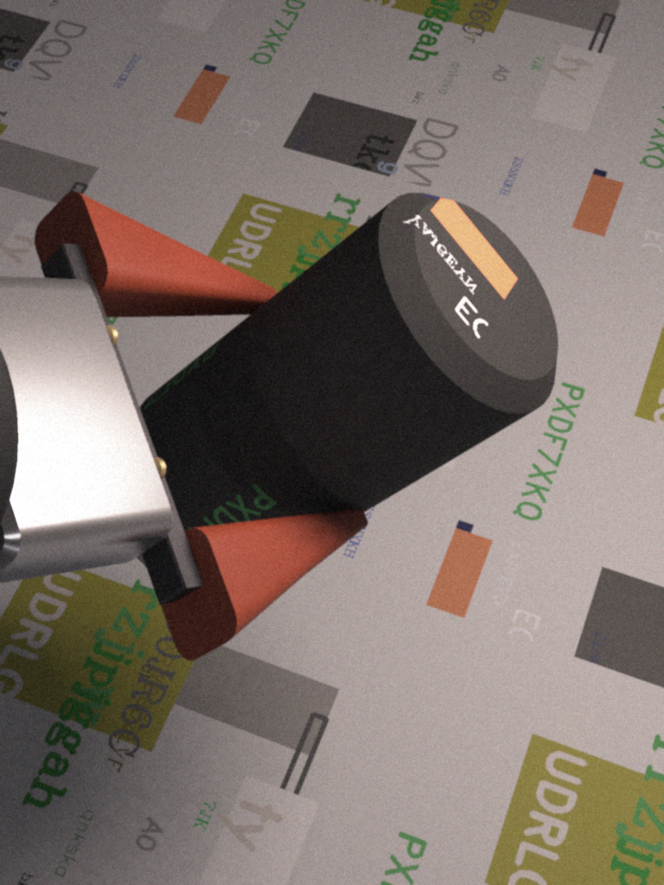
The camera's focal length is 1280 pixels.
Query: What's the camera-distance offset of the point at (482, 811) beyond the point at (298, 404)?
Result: 5.6 inches
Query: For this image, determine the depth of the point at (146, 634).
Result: 19.4 inches
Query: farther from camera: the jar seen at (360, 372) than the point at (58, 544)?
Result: Yep
